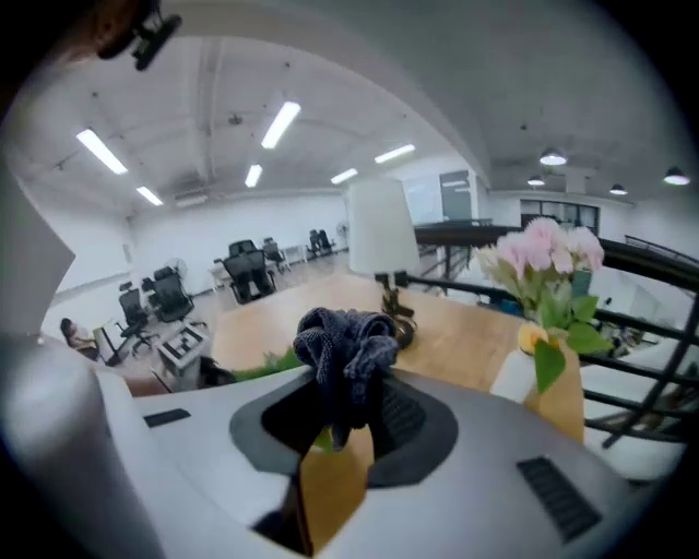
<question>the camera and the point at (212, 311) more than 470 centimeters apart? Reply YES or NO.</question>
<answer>NO</answer>
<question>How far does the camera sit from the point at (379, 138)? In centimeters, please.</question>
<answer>371.6 centimeters</answer>
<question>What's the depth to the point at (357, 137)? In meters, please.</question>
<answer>3.571 meters</answer>
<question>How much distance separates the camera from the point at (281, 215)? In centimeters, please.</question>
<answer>521.7 centimeters</answer>
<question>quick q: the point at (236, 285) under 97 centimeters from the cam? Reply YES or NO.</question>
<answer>NO</answer>
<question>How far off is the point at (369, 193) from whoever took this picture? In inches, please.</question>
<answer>11.1 inches</answer>
